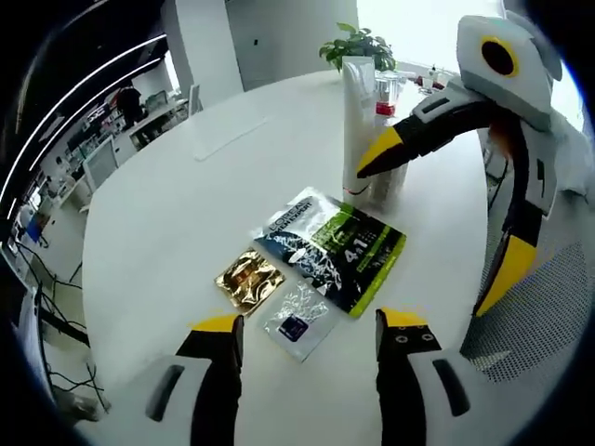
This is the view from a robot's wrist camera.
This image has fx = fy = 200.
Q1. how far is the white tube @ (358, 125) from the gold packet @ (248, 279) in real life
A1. Straight-line distance, the gold packet @ (248, 279) to the white tube @ (358, 125): 200 millimetres.

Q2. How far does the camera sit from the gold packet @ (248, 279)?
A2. The photo places the gold packet @ (248, 279) at a depth of 213 millimetres.

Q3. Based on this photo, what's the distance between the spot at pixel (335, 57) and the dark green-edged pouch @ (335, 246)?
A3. The estimated distance from the dark green-edged pouch @ (335, 246) to the spot at pixel (335, 57) is 1016 millimetres.

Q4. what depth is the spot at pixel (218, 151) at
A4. Relative to the camera, the spot at pixel (218, 151) sits at a depth of 433 millimetres.

